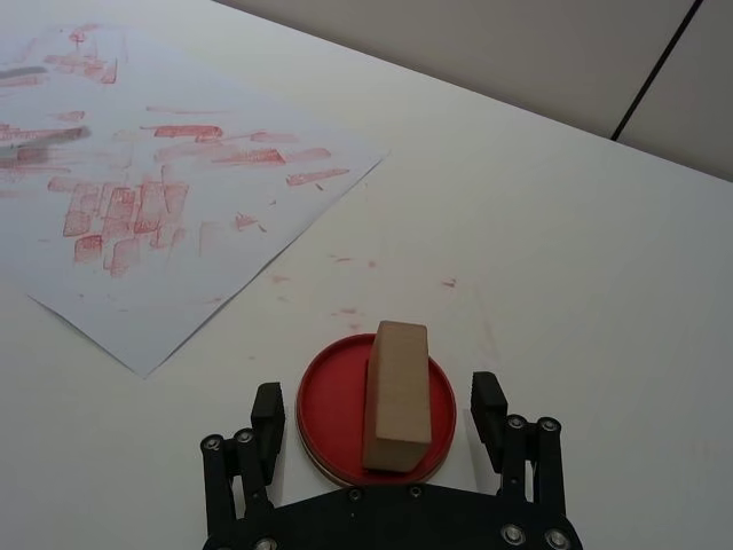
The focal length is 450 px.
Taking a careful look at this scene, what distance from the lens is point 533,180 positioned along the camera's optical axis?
0.316m

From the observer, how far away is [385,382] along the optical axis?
0.152 meters

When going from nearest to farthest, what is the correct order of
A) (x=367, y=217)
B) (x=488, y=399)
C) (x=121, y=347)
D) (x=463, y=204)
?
(x=488, y=399) < (x=121, y=347) < (x=367, y=217) < (x=463, y=204)

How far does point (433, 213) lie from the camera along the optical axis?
0.277 m

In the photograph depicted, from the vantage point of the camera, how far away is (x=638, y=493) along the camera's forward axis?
0.180 metres

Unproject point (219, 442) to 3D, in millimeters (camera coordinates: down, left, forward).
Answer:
(54, 48, 144)

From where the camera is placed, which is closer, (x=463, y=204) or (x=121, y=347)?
(x=121, y=347)

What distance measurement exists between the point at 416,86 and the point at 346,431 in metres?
0.310

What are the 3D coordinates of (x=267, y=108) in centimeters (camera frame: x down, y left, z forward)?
(-12.3, 7.5, 32.9)

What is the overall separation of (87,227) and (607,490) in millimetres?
272

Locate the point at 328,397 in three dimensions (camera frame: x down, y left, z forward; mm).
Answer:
(50, 17, 183)

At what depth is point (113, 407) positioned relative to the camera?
175 millimetres

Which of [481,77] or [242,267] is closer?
[242,267]

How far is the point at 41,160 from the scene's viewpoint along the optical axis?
260 millimetres

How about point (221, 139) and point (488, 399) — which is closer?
point (488, 399)

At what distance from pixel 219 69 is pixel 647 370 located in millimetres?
360

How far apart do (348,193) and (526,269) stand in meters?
0.115

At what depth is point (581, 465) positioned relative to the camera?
0.604ft

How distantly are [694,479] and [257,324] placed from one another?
0.654 ft

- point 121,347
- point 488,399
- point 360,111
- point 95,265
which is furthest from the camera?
point 360,111

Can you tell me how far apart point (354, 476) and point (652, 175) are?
0.324 m

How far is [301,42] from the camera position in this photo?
411 millimetres

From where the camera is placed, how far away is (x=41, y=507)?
0.492 ft
